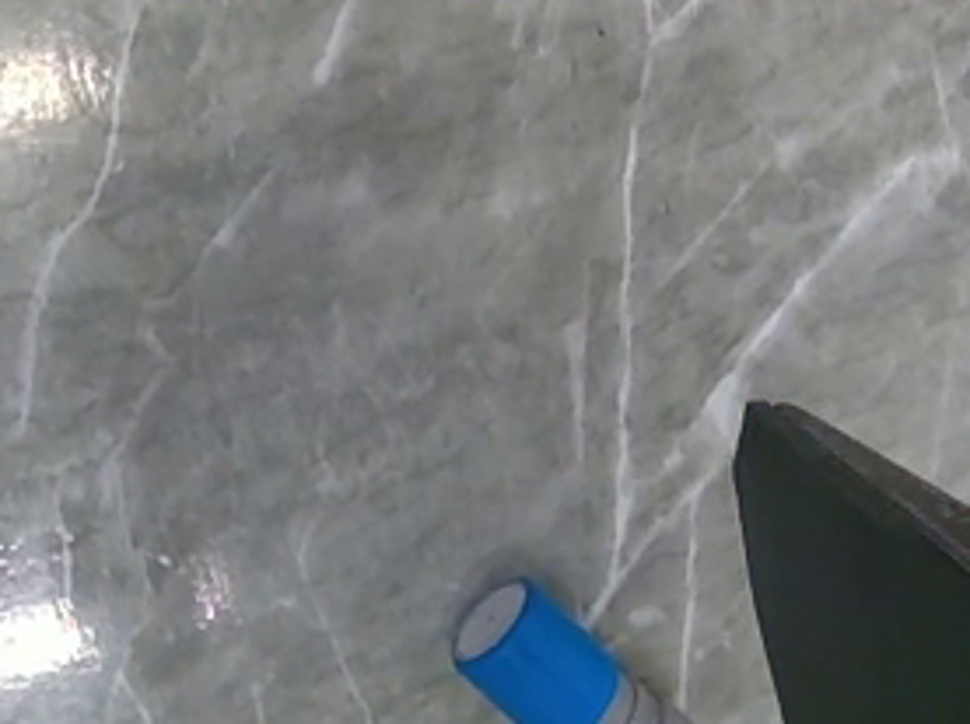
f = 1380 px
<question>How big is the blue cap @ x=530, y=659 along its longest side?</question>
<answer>3.8 centimeters.</answer>
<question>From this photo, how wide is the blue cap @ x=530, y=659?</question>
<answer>I'd estimate 2.6 centimeters.</answer>
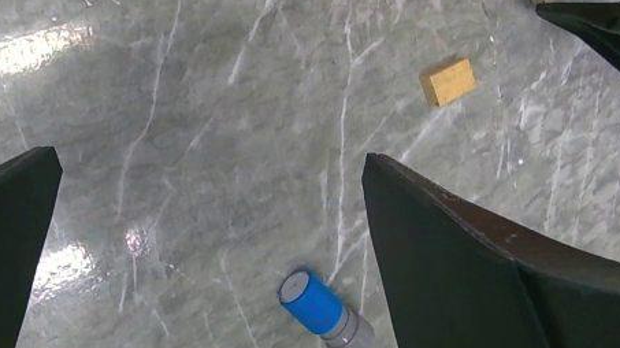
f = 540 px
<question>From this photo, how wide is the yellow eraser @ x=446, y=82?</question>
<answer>I'd estimate 2.3 centimeters.</answer>
